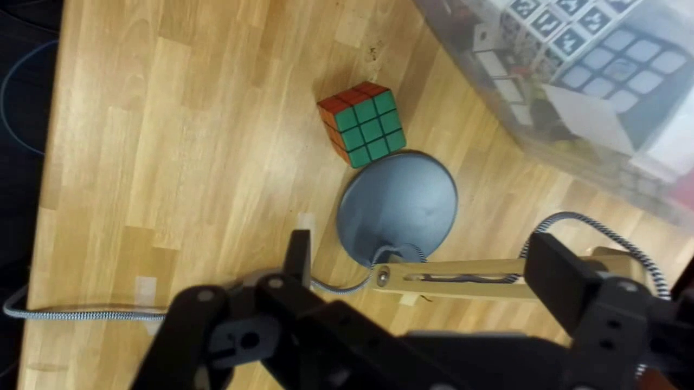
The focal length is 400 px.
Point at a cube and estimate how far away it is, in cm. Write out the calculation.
Position in the image: (360, 117)
Endpoints: (349, 89), (378, 158)
Apparent span = √((378 - 349)² + (158 - 89)²) = 75 px
Actual span ≈ 6.9 cm
Depth = focal length × actual span / apparent span = 400 × 6.9 / 75 = 36.8 cm
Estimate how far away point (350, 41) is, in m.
0.37
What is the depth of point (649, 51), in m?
0.26
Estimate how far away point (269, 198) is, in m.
0.40
